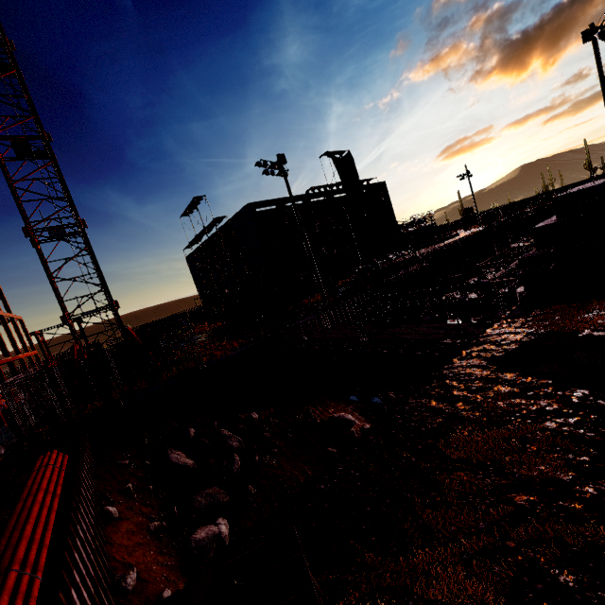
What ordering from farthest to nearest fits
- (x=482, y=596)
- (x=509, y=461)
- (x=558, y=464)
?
1. (x=509, y=461)
2. (x=558, y=464)
3. (x=482, y=596)

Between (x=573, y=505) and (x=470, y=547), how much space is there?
1.28 meters

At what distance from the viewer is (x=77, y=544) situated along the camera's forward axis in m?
6.15

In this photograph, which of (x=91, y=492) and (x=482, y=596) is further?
(x=91, y=492)

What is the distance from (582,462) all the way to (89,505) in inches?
433

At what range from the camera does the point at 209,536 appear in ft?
29.7

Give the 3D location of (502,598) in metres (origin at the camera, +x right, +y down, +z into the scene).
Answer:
(1.83, 2.72, 2.77)

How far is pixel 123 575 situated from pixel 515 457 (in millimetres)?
9309

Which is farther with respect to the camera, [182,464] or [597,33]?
[597,33]

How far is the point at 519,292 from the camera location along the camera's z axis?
34219 mm

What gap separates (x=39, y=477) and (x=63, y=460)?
1.38 metres

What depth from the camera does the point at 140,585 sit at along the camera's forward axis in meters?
7.56

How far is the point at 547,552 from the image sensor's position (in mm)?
2980

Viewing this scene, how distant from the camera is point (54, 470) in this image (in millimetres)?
7625

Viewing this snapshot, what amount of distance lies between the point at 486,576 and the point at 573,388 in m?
3.81

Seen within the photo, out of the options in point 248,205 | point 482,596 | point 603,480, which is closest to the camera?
point 482,596

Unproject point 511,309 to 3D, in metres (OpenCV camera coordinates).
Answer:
(6.85, 0.23, 9.90)

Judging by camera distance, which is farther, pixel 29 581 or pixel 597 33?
pixel 597 33

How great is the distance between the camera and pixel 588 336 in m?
6.62

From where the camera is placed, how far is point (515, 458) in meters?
4.21

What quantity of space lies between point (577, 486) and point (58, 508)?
9.90 meters

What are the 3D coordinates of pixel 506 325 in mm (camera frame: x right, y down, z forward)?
(5950, 677, 8836)

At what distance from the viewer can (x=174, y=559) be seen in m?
8.78
